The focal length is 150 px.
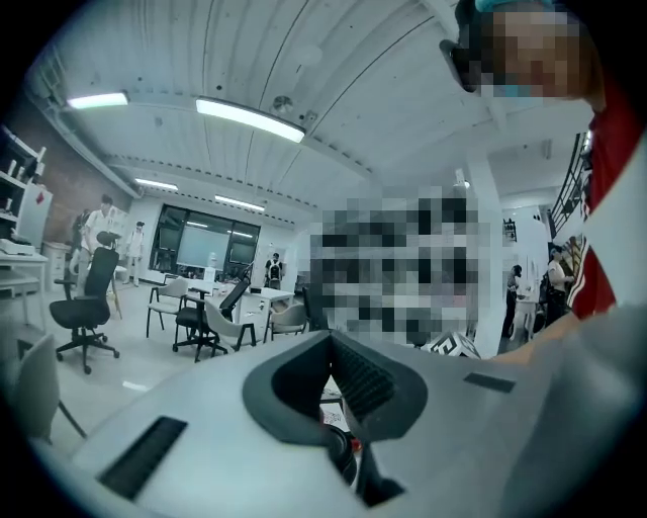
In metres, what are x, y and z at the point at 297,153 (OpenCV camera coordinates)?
(-0.448, -1.588, 2.061)

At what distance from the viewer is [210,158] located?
6.911 feet

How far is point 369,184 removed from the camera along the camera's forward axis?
2.585 metres

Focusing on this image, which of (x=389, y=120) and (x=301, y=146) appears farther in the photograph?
(x=301, y=146)

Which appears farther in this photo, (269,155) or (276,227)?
(276,227)

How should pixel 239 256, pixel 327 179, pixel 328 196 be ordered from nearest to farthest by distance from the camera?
pixel 327 179, pixel 328 196, pixel 239 256

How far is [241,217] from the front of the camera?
4.534 m

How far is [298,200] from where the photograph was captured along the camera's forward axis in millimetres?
3679

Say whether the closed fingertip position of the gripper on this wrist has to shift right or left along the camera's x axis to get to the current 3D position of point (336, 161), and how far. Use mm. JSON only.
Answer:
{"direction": "right", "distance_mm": 120}

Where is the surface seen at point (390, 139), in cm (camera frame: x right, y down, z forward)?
(81.2, -149.7, 157.6)

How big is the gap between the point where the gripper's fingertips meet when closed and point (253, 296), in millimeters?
2157

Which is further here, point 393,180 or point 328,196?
point 328,196

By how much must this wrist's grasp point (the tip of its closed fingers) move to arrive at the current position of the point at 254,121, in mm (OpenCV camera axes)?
(-739, -1412, 1041)

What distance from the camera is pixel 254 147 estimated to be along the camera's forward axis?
76.03 inches

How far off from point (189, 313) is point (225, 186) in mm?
2707

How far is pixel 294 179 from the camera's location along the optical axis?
276.9cm

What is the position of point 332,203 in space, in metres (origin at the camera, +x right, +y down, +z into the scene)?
(0.128, -1.294, 3.619)

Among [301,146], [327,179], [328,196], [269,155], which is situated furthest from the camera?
[328,196]

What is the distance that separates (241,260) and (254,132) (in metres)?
3.972

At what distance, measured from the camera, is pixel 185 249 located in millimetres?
3852

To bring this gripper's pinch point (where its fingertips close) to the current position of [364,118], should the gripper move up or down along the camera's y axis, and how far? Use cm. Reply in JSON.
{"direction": "up", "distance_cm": 163.0}

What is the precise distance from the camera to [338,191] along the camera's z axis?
119.73 inches

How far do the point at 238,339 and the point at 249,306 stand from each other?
298.5 centimetres

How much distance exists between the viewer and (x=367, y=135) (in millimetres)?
1592

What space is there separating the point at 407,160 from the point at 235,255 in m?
5.181

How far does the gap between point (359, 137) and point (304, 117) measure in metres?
0.721

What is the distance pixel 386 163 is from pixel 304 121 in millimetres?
1313
